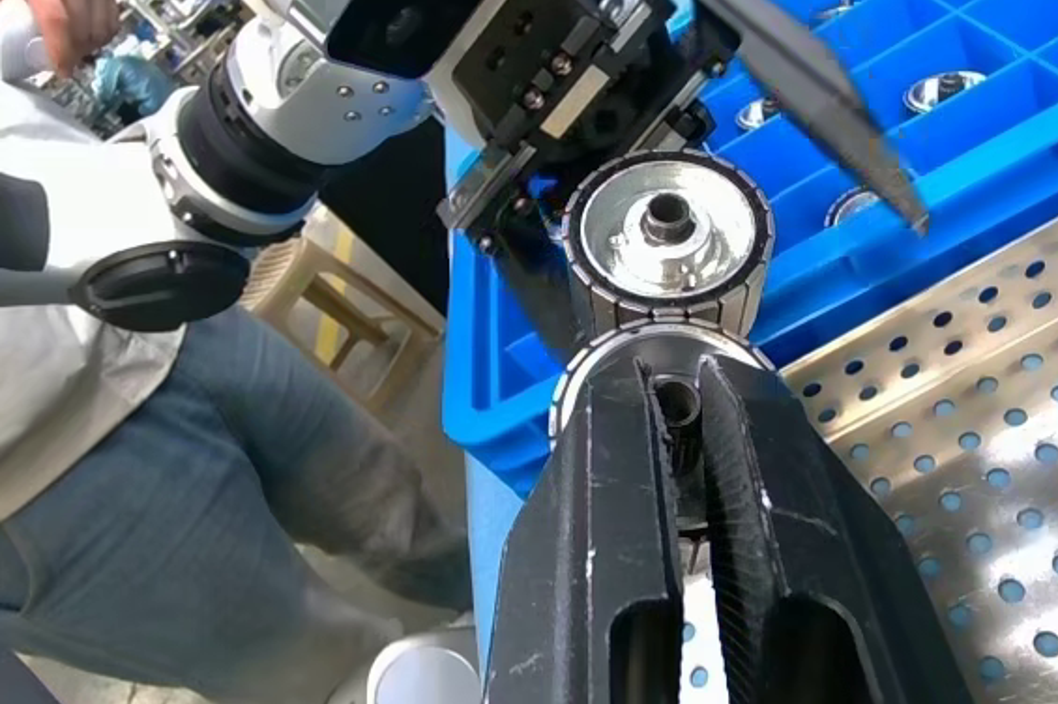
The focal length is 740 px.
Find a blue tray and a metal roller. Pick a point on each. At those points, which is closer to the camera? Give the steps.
Blue tray: at (1045, 132), depth ≈ 20.6 cm
Metal roller: at (667, 229), depth ≈ 11.1 cm
Comparison: 11.1 < 20.6
Answer: metal roller
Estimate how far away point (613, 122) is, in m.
0.177
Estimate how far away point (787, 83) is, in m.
0.140
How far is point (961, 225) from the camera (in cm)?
22.0
